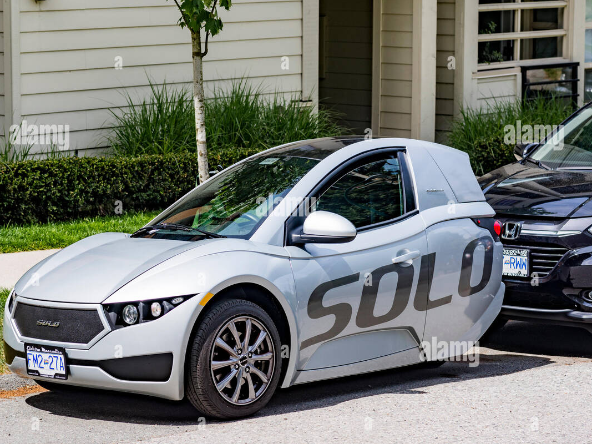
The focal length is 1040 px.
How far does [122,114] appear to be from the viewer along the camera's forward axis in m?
13.0

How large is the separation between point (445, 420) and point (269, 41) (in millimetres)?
9634

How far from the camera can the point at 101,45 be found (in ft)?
41.7

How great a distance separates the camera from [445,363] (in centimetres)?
768

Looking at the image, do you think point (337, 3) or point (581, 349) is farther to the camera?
point (337, 3)

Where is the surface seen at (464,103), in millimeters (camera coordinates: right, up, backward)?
(2713, 1911, -16784)

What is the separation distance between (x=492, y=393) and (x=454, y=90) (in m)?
10.8

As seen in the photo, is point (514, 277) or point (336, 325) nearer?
point (336, 325)

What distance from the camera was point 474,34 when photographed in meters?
16.8

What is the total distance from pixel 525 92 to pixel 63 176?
9357mm

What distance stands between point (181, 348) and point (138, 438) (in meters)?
0.57

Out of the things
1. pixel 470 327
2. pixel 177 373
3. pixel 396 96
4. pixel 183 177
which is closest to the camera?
pixel 177 373

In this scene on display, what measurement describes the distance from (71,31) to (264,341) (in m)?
7.47

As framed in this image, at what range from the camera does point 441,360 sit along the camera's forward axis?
7289 mm

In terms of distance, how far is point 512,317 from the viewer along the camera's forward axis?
310 inches

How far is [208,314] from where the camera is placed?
5752mm

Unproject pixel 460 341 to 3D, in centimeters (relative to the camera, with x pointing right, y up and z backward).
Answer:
(113, -82, -711)

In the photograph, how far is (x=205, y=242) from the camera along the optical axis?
244 inches

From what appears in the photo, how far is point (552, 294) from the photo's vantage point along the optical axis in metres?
7.69

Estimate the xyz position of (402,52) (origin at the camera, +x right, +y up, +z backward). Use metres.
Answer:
(1.71, 2.71, -16.66)

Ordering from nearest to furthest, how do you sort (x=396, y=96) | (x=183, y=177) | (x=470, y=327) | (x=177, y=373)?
(x=177, y=373) < (x=470, y=327) < (x=183, y=177) < (x=396, y=96)

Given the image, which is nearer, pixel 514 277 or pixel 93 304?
pixel 93 304

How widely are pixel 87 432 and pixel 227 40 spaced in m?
9.14
